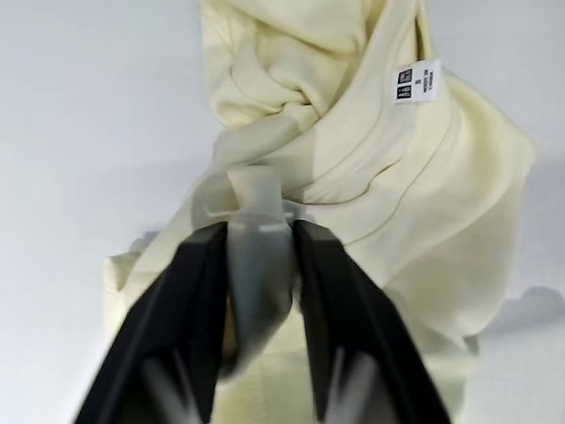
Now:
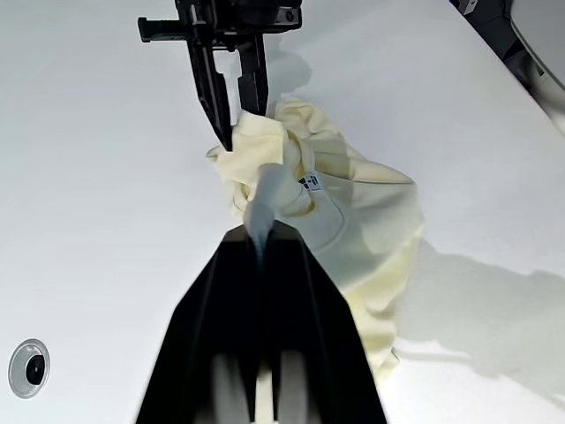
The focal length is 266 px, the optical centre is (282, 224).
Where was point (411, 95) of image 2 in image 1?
[498, 26]
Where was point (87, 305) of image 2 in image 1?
out of view
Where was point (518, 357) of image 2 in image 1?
out of view
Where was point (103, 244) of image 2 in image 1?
out of view
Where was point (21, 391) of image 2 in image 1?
out of view
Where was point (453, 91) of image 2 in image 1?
[545, 42]
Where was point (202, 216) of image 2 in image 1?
[134, 88]
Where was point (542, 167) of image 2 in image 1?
out of view
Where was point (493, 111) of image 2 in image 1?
out of view
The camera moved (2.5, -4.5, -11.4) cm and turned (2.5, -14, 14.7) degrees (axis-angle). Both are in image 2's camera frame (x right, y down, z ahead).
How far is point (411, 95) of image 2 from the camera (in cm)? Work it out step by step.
Match in image 1: (498, 26)
Lens distortion: small
Corrected for the turn = (498, 26) rotated by (-2.5, 14, -14.7) degrees = (544, -68)
Parallax in y = -68 - 95 = -163 px
Pixels from centre = -68 - 224 = -292 px
Depth = (focal length * move down - pixels from centre * move ahead) / parallax = (266 * (-4.5) - (-292) * (-11.4)) / (-163) = (-1197 - 3328.8) / (-163) = -4525.8 / (-163) = 27.8 cm
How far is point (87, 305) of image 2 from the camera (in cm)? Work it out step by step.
Match in image 1: out of view, so can't triangulate
Depth by eye ~ 30.1 cm
